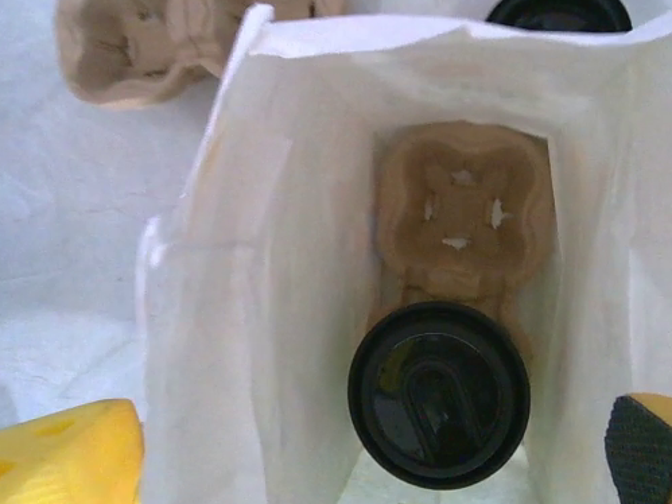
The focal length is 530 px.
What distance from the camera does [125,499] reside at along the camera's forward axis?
9.4cm

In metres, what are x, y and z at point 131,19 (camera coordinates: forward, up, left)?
(0.415, 0.183, 0.160)

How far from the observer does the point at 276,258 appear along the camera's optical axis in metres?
0.196

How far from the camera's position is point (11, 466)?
2.85 inches

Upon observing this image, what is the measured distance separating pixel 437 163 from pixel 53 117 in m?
0.329

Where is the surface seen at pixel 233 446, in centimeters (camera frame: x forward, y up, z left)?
(17.1, -6.1, 3.2)

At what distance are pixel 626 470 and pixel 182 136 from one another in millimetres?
400

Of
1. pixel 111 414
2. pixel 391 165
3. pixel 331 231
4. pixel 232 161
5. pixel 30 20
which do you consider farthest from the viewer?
pixel 30 20

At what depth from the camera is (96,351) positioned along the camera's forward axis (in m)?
0.453

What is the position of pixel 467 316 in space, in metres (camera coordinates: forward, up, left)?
(0.256, -0.031, -0.064)

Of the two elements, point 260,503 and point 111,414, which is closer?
point 111,414

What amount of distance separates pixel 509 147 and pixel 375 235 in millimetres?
102

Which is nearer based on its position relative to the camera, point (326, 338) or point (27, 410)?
point (326, 338)

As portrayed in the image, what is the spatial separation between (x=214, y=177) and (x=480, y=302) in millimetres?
239

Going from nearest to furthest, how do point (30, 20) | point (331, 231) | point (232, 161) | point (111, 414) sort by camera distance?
point (111, 414)
point (232, 161)
point (331, 231)
point (30, 20)

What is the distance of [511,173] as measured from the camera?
0.337 metres

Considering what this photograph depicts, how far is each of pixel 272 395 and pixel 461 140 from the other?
20.2 cm

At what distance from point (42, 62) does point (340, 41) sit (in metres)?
0.422

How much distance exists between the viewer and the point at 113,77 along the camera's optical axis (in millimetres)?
410

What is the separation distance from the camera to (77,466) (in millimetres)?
79

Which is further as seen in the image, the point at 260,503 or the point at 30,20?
the point at 30,20

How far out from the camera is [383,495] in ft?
0.965

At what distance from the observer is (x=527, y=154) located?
0.315m
